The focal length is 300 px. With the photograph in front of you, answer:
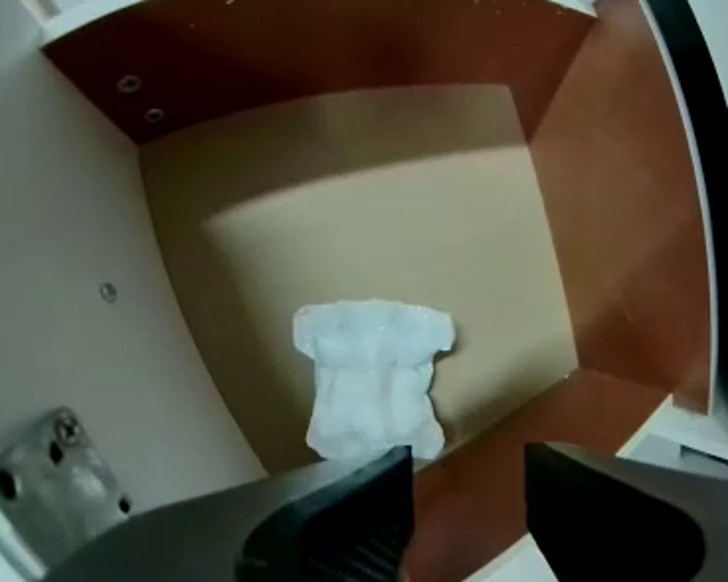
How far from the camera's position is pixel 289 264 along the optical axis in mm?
194

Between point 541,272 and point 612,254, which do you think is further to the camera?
point 541,272

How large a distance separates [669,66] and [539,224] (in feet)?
0.489

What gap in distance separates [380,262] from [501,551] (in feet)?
0.603

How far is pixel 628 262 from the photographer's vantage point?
149 millimetres

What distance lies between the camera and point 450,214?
20.4cm

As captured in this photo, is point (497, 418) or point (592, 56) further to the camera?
point (497, 418)

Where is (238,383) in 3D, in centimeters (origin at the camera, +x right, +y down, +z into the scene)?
(-8.3, 5.7, 19.4)

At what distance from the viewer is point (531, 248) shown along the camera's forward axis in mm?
213

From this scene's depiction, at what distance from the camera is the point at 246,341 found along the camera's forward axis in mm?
194

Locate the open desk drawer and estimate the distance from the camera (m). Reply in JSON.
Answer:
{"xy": [357, 185], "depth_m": 0.197}

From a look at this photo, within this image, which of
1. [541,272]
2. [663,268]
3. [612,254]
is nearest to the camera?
[663,268]

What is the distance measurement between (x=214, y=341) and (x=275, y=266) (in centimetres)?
6.1

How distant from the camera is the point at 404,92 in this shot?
195mm

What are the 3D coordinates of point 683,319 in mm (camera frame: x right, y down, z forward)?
(195, 17, 116)

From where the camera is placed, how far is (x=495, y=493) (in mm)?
147

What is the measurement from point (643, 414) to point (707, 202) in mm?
150

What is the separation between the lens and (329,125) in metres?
0.191
